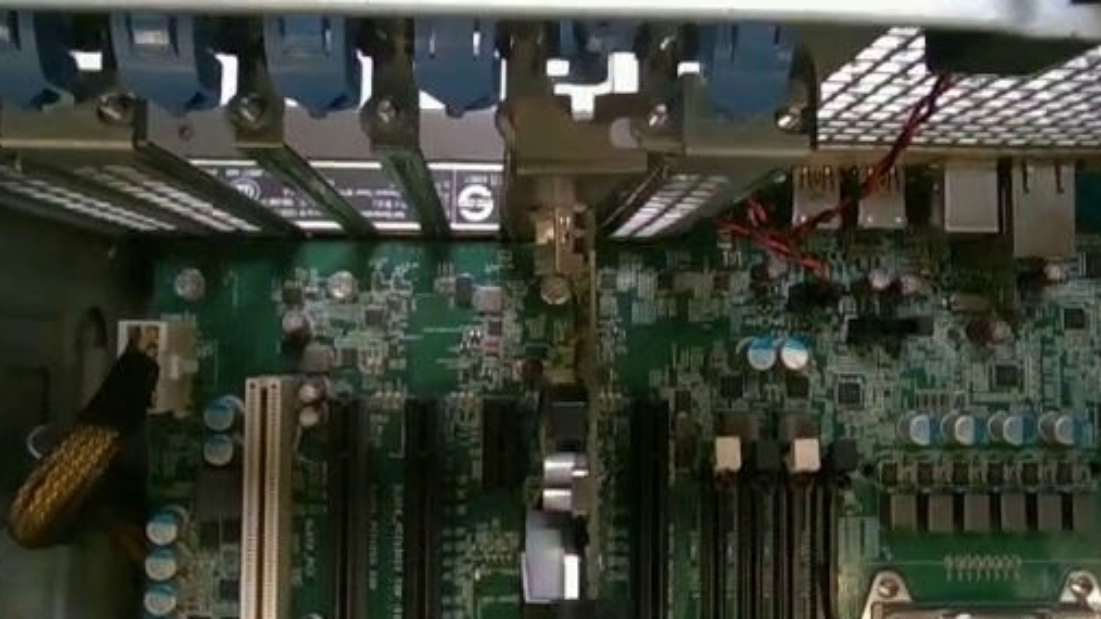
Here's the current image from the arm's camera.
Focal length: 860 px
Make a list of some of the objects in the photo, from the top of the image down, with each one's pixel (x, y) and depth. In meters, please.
1. blue plastic clip: [587, 46]; 0.124 m
2. blue plastic clip: [170, 61]; 0.114 m
3. blue plastic clip: [313, 61]; 0.115 m
4. blue plastic clip: [457, 61]; 0.116 m
5. blue plastic clip: [745, 66]; 0.116 m
6. red wire: [756, 226]; 0.232 m
7. blue capacitor: [761, 355]; 0.230 m
8. blue capacitor: [222, 413]; 0.228 m
9. black memory slot: [502, 465]; 0.232 m
10. blue capacitor: [159, 598]; 0.221 m

